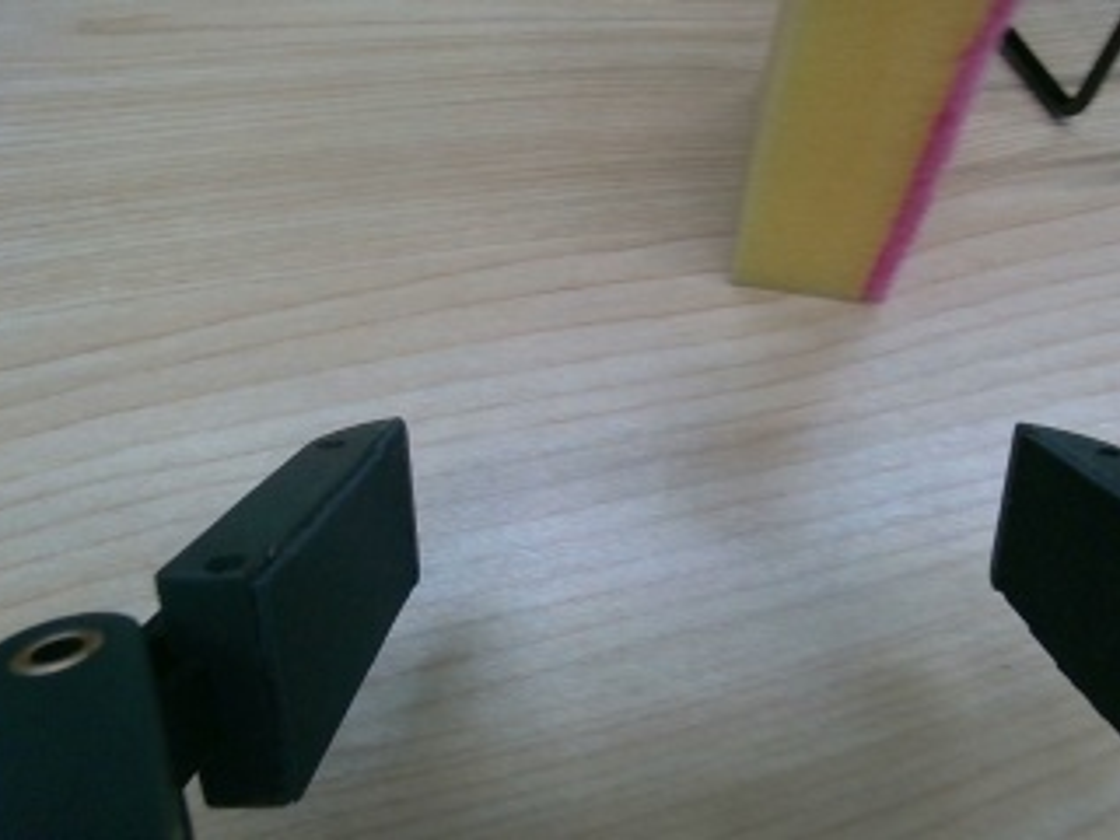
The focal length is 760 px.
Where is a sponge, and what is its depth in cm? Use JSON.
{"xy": [876, 61], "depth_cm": 11.0}
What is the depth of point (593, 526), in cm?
12.2
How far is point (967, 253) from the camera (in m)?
0.159
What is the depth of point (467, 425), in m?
0.130
